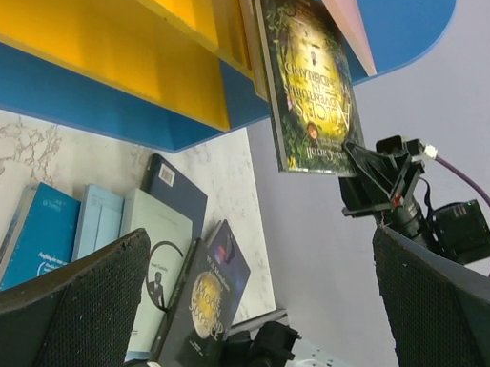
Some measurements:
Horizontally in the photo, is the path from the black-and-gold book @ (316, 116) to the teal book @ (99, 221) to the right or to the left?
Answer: left
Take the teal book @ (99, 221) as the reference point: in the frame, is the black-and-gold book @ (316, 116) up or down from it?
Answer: up
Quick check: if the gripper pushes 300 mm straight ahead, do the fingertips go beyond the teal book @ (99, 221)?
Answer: yes
